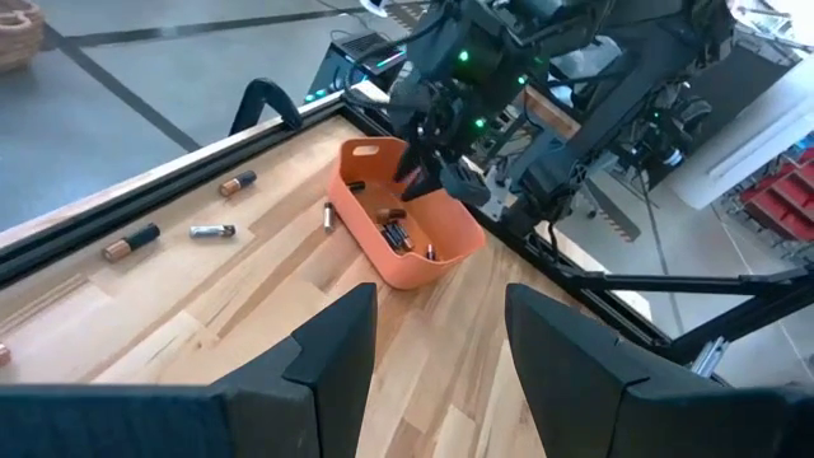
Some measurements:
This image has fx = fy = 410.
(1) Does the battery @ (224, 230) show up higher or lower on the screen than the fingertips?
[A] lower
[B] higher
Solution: B
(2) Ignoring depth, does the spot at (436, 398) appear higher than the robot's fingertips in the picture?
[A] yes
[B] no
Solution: B
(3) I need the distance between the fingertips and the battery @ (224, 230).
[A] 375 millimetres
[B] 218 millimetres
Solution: A
